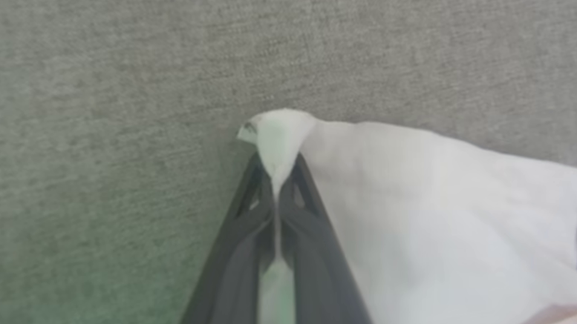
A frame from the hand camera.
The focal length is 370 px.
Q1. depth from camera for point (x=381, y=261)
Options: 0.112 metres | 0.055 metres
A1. 0.112 metres

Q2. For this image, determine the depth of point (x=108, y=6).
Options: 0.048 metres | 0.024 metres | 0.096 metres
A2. 0.096 metres

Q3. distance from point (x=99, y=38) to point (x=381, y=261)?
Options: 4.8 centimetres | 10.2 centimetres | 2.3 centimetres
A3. 10.2 centimetres

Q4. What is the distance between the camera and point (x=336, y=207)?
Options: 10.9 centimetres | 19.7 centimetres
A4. 10.9 centimetres

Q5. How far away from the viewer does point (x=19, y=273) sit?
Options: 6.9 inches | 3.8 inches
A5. 3.8 inches

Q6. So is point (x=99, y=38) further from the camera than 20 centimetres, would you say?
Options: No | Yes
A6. No

